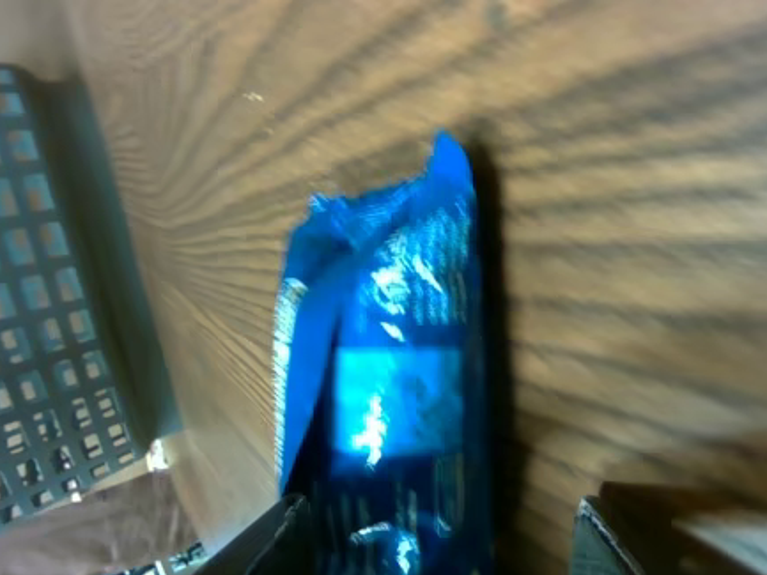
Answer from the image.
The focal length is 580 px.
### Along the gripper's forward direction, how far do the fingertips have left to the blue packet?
2.0 centimeters.

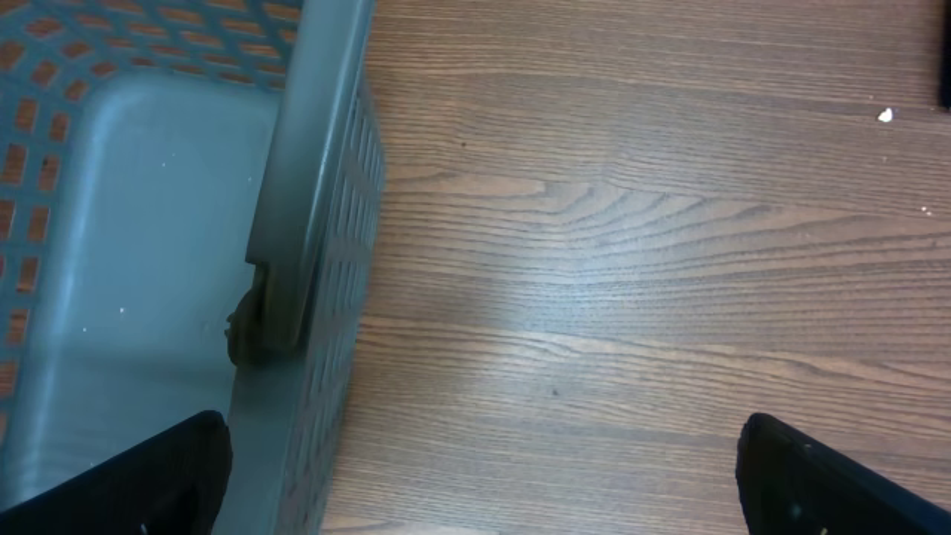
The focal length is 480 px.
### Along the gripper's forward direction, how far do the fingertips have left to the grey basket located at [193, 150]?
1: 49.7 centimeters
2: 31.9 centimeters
2

